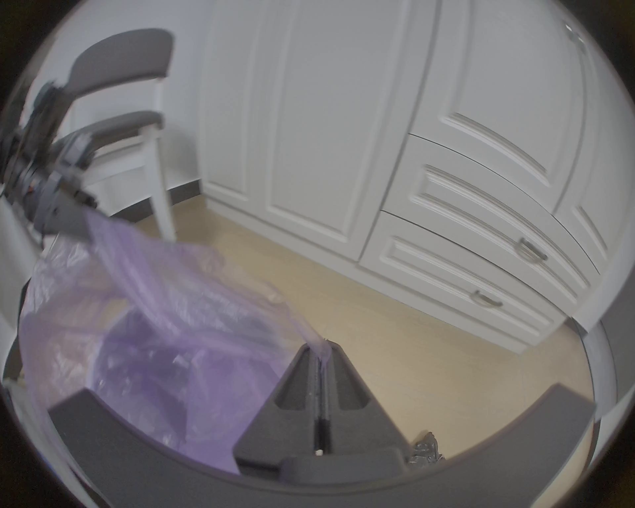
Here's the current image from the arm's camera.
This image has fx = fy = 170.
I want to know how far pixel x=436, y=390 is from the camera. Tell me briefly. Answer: The camera is 304 mm from pixel x=436, y=390.
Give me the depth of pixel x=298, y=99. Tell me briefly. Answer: It's 337 mm away.
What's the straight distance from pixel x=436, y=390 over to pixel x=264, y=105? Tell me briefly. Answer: Roughly 888 mm.
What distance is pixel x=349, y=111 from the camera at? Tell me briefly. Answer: Its depth is about 311 mm.
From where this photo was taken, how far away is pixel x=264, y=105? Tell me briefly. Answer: About 378 mm from the camera.
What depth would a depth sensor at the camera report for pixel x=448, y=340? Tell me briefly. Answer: It's about 423 mm away.
